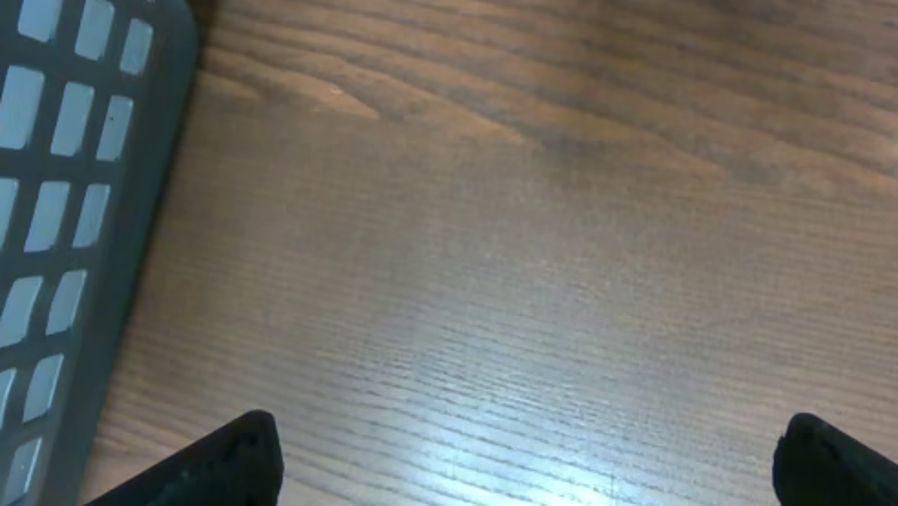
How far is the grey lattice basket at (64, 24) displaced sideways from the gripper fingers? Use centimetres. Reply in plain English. I need to move sideways to line up with the grey lattice basket at (64, 24), and the move is 15.6 cm to the left.
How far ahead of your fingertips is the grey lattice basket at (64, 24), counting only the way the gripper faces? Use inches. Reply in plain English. To be level with the grey lattice basket at (64, 24), the gripper must still advance 5.5 in.
